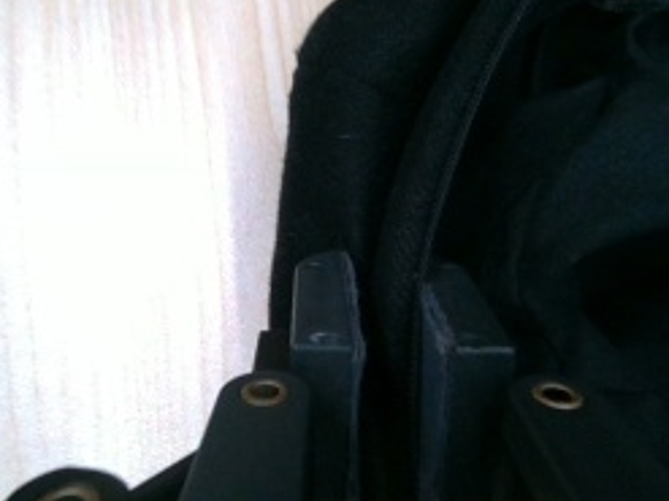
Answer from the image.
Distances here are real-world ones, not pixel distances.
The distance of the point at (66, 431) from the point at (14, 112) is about nine centimetres.
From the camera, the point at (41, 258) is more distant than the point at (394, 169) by five centimetres.
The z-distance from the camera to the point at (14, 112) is sixteen centimetres.
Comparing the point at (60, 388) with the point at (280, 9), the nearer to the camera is the point at (60, 388).
